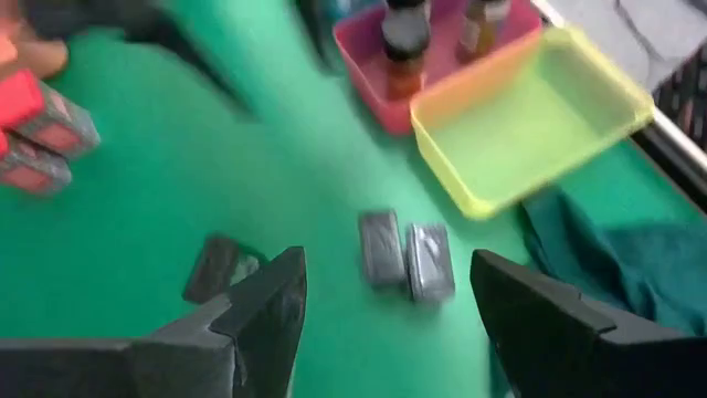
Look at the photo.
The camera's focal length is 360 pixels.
In gripper terms, how much left/right and up/down until the tool tip points at the yellow bin located at (516, 119) in mm?
162 mm right and 2 mm up, roughly.
right of the claw: the pink bin located at (357, 31)?
No.
From the hand camera, give the pink bin located at (357, 31)'s vertical offset from the gripper centerline. Use mm.
Estimate: 94 mm up.
How far ahead along the tool axis is the pink bin located at (357, 31) from the TCP in mm?
About 347 mm, forward only.
Tell me whether the jaws would still fall short of the yellow bin located at (516, 119) once pushed 150 mm along their axis.
Yes.
